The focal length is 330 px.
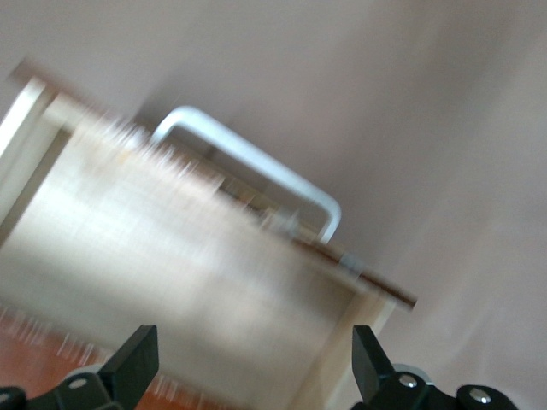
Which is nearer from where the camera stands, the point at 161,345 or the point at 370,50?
the point at 161,345

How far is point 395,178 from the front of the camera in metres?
0.449

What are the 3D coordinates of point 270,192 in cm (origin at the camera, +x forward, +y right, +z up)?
(42.4, -0.7, 2.1)

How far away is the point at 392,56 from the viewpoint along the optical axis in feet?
1.392

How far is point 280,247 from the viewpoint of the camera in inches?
12.34

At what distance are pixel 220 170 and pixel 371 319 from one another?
0.789 feet

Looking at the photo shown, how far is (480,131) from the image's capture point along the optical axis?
45.9 cm

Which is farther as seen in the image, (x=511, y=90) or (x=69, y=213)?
(x=511, y=90)

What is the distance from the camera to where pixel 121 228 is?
28.6 centimetres

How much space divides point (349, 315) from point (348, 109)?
253 millimetres

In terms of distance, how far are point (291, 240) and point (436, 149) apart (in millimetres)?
310

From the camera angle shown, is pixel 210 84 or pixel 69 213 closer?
pixel 69 213

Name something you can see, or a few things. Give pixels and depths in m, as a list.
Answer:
- handle bar (256, 166): 0.418 m

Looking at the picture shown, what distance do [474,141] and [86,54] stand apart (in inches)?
19.88

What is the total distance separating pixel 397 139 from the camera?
44.2 centimetres

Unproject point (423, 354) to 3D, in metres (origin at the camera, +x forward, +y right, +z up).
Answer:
(0.495, 0.222, -0.220)

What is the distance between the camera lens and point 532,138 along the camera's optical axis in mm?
474

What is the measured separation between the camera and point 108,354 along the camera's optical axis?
302 millimetres
